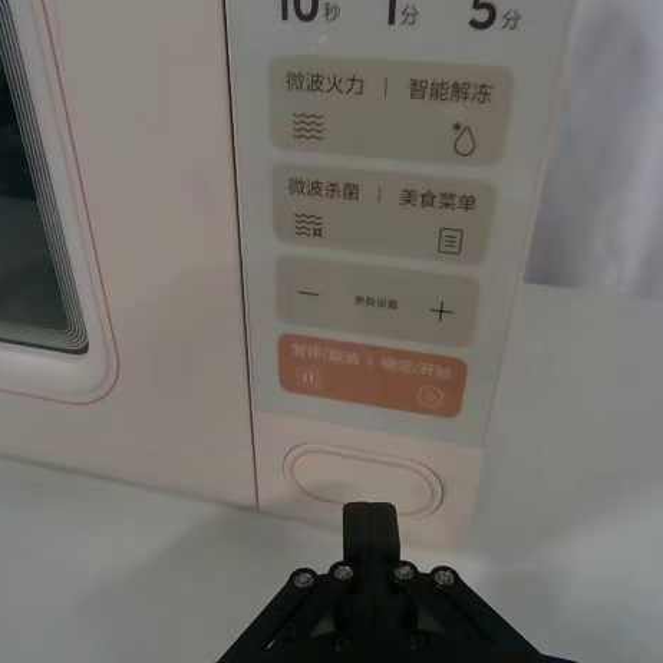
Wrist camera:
longest dimension the orange key
Answer in m. 0.060 metres
depth from camera for the button
Answer in m. 0.205 metres
depth from camera for the orange key
Answer in m. 0.180 metres
